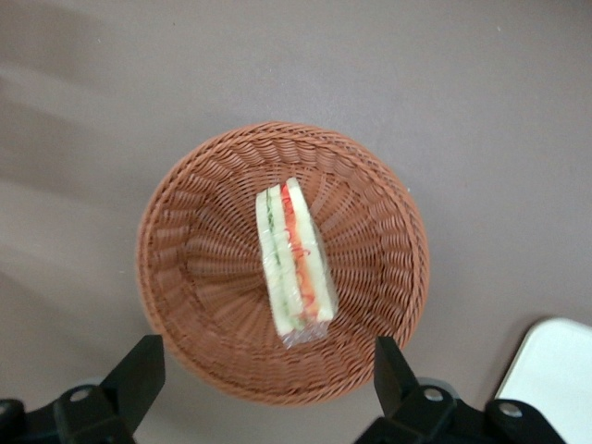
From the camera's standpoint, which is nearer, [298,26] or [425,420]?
[425,420]

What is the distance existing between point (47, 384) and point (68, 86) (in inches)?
14.33

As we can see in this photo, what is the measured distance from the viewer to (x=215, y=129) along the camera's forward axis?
388 millimetres

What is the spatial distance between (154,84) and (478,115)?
34.5 centimetres

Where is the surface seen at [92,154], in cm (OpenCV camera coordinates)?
(-23.1, -8.0, 39.9)

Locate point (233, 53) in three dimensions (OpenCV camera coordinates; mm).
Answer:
(-68, -182, 374)

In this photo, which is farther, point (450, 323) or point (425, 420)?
point (450, 323)

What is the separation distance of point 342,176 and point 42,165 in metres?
0.338

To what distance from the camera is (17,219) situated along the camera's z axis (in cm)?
41.6

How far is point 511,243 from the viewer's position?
1.298 ft

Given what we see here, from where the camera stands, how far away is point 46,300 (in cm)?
43.2

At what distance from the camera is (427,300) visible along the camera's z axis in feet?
1.348

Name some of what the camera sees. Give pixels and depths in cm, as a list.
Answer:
- sandwich (294, 264): 30.5 cm
- basket (186, 278): 40.3 cm

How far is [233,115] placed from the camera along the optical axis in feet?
1.262

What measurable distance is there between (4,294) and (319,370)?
0.389 meters

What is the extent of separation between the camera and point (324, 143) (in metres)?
0.328

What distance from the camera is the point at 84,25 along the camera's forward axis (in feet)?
1.232

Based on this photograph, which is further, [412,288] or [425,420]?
[412,288]
